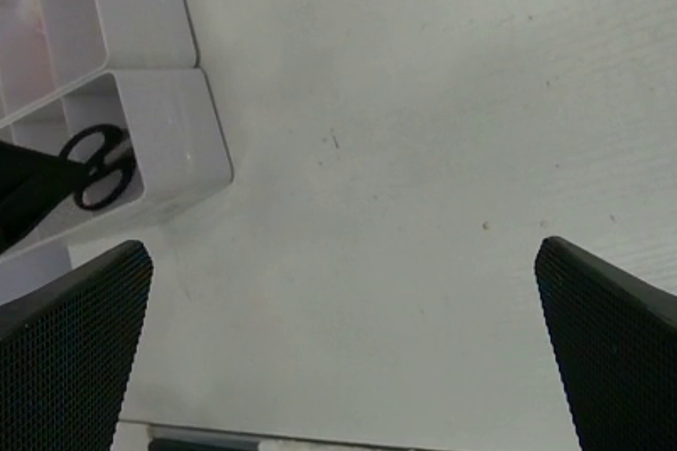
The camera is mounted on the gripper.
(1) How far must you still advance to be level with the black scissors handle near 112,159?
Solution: 21.1 cm
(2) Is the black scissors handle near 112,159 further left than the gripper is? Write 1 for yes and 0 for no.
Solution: 1
